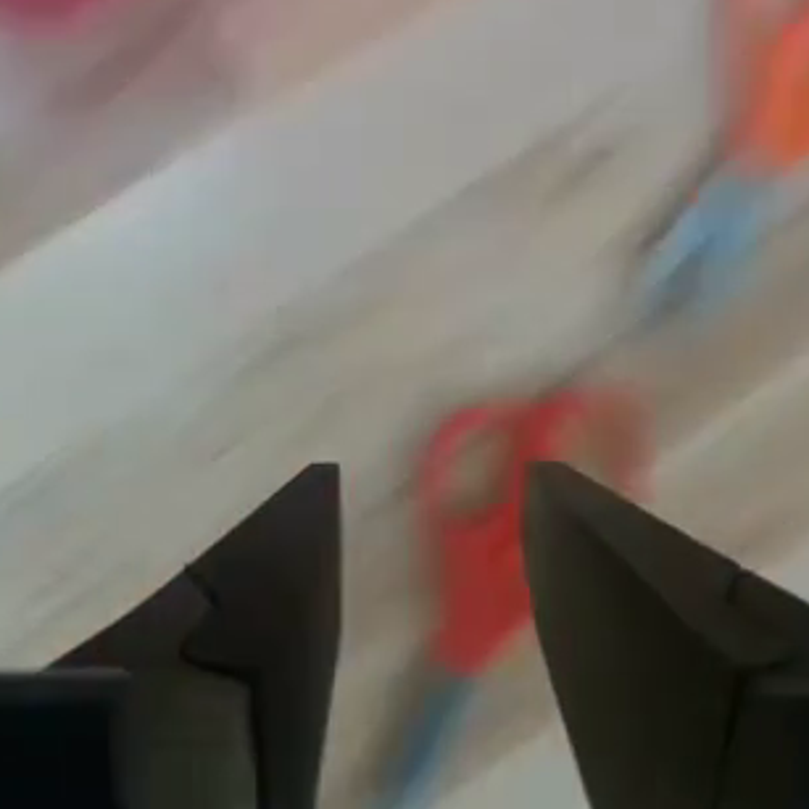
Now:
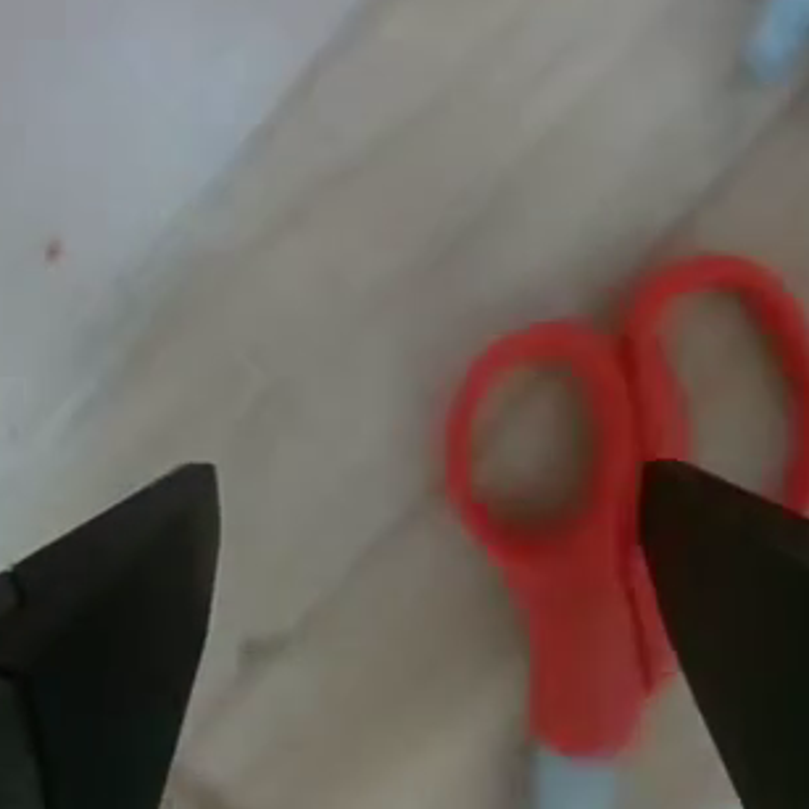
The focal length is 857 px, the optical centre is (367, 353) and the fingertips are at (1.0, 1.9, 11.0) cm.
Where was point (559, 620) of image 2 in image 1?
[466, 581]
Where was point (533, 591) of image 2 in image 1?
[453, 561]
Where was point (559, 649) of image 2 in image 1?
[463, 599]
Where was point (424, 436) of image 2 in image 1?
[406, 457]
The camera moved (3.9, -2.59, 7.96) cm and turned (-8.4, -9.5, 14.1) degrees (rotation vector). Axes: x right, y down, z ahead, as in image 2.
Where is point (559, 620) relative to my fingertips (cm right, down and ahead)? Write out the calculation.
Match in image 1: (466, 581)
Lens distortion: small
Corrected for the turn = (466, 581) rotated by (8.4, 9.5, -14.1) degrees = (647, 409)
Shift in y = 409 - 620 = -211 px
Pixels from centre = 409 - 353 = 56 px
Depth = (focal length * move down - pixels from centre * move ahead) / shift = (857 * (-2.59) - 56 * 7.96) / (-211) = (-2219.63 - 445.76) / (-211) = -2665.39 / (-211) = 12.6 cm
Right of the camera = (x - centre x) * depth / focal length = (559 - 367) * 12.6 / 857 = 2.8 cm
Down from the camera = (y - centre y) * depth / focal length = (620 - 353) * 12.6 / 857 = 3.9 cm
From the fingertips = (right, down, depth) - fingertips = (2.8, 3.9, 12.6) - (1.0, 1.9, 11.0) = (1.8, 2.0, 1.6) cm
Would the fingertips close on that exact spot? no
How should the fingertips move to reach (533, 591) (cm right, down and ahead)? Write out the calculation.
Match in image 1: (453, 561)
Lens distortion: small
Corrected for the turn = (453, 561) rotated by (8.4, 9.5, -14.1) degrees = (629, 393)
Shift in y = 393 - 591 = -198 px
Pixels from centre = 393 - 353 = 40 px
Depth = (focal length * move down - pixels from centre * move ahead) / shift = (857 * (-2.59) - 40 * 7.96) / (-198) = (-2219.63 - 318.4) / (-198) = -2538.03 / (-198) = 12.8 cm
Right of the camera = (x - centre x) * depth / focal length = (533 - 367) * 12.8 / 857 = 2.5 cm
Down from the camera = (y - centre y) * depth / focal length = (591 - 353) * 12.8 / 857 = 3.6 cm
From the fingertips = (right, down, depth) - fingertips = (2.5, 3.6, 12.8) - (1.0, 1.9, 11.0) = (1.5, 1.7, 1.8) cm
Would the fingertips close on that exact spot? no
